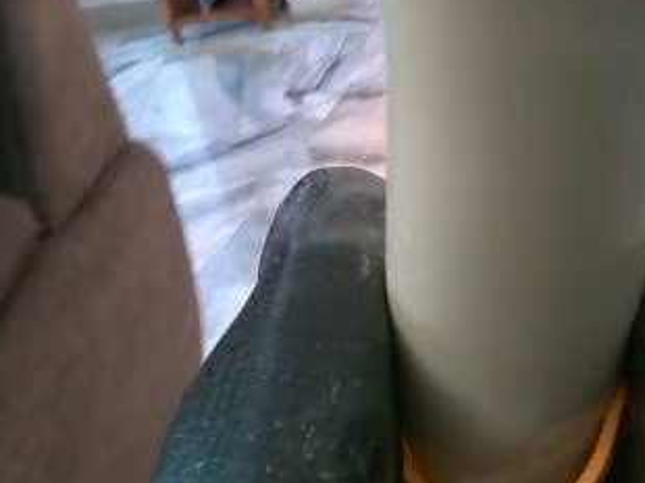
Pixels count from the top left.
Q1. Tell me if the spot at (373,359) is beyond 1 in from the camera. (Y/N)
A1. Y

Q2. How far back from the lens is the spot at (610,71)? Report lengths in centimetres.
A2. around 7.2 cm

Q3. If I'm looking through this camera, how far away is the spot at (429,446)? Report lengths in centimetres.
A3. around 6.9 cm

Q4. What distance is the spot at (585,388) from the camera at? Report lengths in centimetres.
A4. around 6.7 cm

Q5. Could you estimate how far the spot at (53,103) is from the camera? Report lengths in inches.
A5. around 33.8 in

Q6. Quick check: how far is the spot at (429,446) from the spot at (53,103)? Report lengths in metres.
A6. around 0.848 m

